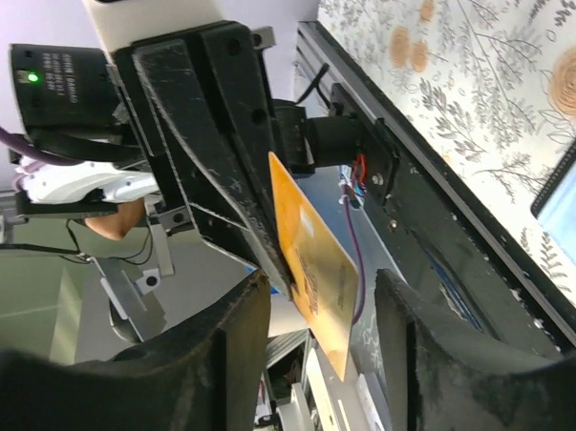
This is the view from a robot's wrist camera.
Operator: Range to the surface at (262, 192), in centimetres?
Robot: Roughly 18.4 centimetres
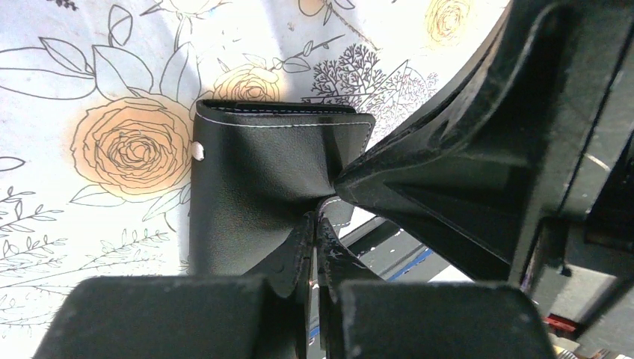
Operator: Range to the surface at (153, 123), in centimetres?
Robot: Roughly 10.8 centimetres
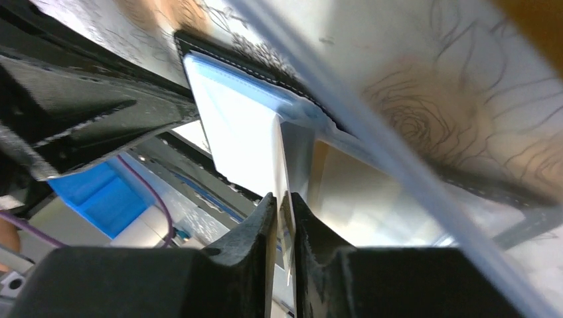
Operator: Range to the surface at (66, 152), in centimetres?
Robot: Roughly 14.9 centimetres
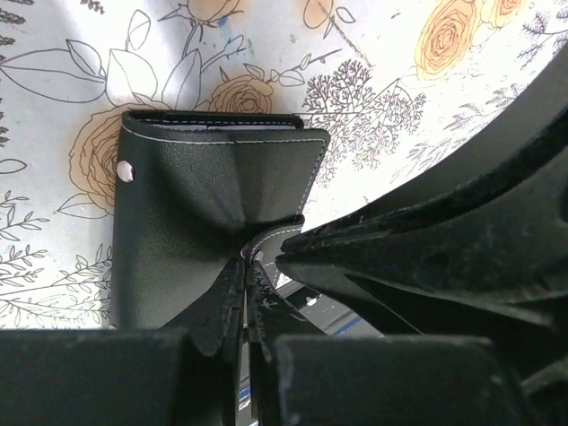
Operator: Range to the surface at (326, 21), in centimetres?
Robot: Roughly 13.7 centimetres
